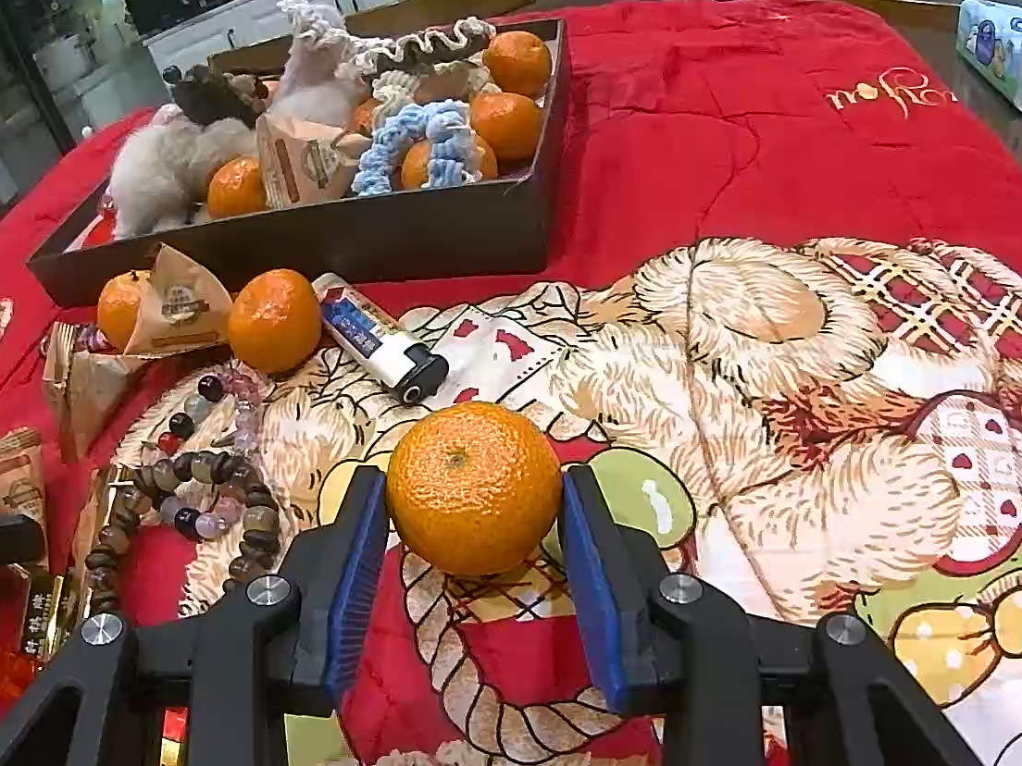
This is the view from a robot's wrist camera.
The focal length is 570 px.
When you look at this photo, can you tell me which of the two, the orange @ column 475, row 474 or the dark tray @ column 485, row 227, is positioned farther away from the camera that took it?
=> The dark tray
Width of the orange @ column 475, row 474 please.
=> Around 0.036 m
